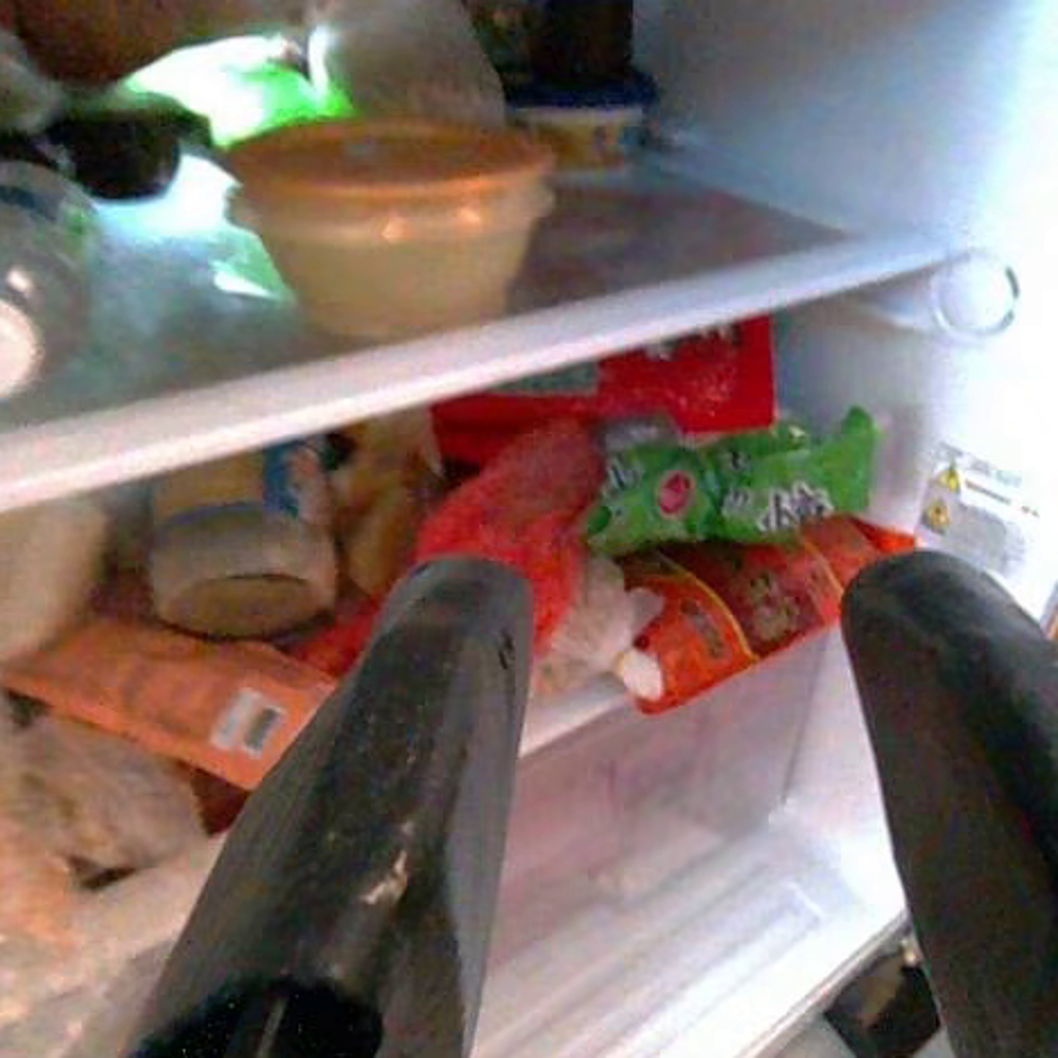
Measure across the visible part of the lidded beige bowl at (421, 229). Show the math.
Actual size: about 10.0 cm
Opposite edges: (252, 229), (532, 229)
Apparent size = 532 - 252 = 280 px
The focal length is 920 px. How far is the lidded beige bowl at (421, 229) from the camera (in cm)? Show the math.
Depth = focal length * actual size / apparent size = 920 * 10.0 / 280 = 32.9 cm
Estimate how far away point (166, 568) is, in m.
0.398
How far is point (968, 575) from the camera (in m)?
0.093
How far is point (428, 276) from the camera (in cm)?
32.5
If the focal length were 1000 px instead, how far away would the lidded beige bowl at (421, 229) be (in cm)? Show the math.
Depth = focal length * actual size / apparent size = 1000 * 10.0 / 280 = 35.7 cm
